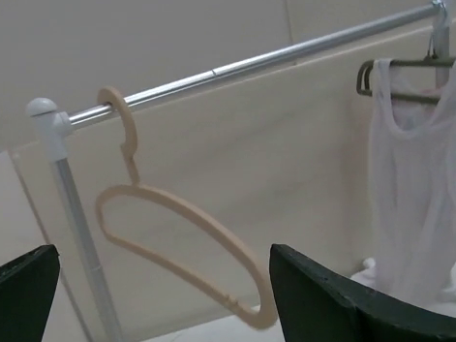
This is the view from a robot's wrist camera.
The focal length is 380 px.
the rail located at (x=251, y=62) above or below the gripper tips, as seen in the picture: above
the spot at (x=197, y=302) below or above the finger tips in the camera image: below
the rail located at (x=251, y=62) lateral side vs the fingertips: right
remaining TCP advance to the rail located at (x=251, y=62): 34.4 cm
